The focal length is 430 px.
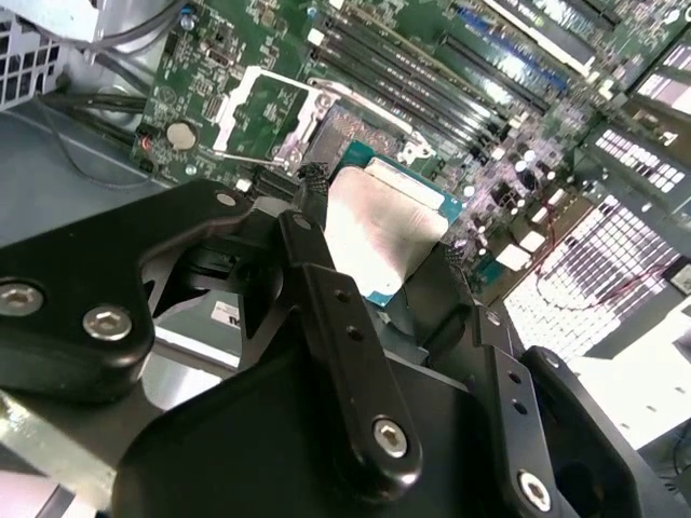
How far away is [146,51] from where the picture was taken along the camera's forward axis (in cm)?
29.4

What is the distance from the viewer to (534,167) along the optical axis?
1.063 feet

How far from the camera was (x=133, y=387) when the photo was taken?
0.217 ft

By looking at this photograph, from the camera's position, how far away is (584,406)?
0.10m

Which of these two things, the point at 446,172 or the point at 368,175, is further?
the point at 446,172

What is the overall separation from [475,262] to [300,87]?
0.670 ft

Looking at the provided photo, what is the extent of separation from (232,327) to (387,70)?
0.19 metres

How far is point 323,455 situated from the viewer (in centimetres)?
6.3

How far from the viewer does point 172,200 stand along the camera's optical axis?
0.10 m

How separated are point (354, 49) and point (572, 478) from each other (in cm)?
26.5

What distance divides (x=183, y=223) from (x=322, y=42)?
0.22 m

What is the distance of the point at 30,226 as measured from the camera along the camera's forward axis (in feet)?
0.75

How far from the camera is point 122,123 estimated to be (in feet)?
1.06

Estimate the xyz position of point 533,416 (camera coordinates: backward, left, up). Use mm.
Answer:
(-83, -37, -31)

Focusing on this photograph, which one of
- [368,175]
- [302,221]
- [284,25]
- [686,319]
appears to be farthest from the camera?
[284,25]

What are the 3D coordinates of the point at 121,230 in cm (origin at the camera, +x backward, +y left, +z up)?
(-8.0, 4.2, 0.5)

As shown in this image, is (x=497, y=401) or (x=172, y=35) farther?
(x=172, y=35)
